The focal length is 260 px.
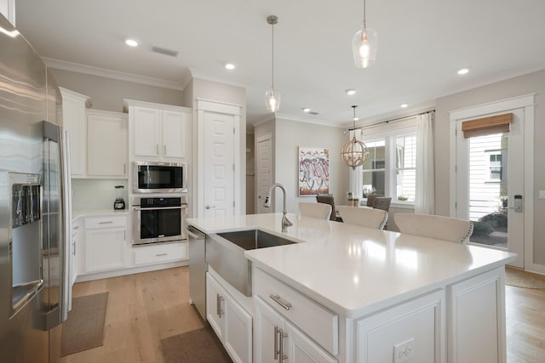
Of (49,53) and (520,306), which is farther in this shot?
(49,53)

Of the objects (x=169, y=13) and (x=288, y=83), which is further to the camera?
(x=288, y=83)

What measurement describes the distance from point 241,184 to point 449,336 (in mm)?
3417

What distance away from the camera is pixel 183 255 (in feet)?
12.4

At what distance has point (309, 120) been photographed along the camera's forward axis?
6.51 metres

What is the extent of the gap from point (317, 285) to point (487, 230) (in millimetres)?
4632

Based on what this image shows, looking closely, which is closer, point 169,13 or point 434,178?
point 169,13

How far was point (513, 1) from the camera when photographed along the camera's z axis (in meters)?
2.29

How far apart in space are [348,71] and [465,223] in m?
2.91

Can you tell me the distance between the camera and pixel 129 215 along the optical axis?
11.3ft

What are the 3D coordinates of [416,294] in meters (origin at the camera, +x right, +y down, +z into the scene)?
(0.50, 0.39, 0.90)

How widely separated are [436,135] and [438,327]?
4.64 meters

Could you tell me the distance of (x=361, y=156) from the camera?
5.34 m

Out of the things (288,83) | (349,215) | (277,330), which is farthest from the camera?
(288,83)

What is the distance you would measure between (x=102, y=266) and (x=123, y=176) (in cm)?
120

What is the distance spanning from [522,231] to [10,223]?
17.4 ft

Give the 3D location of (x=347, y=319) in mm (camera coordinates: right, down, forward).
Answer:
(238, 440, 826)

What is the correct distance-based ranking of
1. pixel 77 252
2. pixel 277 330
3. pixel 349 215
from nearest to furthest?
pixel 277 330, pixel 349 215, pixel 77 252

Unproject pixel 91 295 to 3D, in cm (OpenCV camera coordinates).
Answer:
(-200, 126, 286)

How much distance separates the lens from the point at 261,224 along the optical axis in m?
2.31

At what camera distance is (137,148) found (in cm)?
349

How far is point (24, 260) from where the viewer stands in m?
0.93

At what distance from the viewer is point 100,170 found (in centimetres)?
349
